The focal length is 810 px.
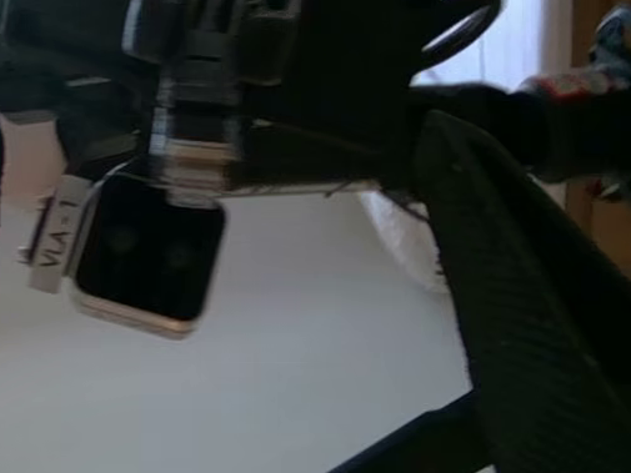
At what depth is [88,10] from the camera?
21.8cm

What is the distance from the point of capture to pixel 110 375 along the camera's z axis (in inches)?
93.16

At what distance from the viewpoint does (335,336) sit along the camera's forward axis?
2442 mm

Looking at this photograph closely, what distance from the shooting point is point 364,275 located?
2568mm

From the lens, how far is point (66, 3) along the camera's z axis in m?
0.215

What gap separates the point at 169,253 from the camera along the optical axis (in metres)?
0.267

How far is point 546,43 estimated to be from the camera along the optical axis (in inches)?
59.27

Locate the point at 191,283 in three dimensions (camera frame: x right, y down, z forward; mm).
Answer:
(-42, 16, 269)

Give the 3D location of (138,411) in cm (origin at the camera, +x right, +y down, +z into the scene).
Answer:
(-50.5, 49.4, 228.3)

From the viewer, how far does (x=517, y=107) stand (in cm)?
64.3

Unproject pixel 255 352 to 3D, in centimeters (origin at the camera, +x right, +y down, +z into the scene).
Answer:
(-18.6, 33.5, 240.7)

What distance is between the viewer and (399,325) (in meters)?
2.454
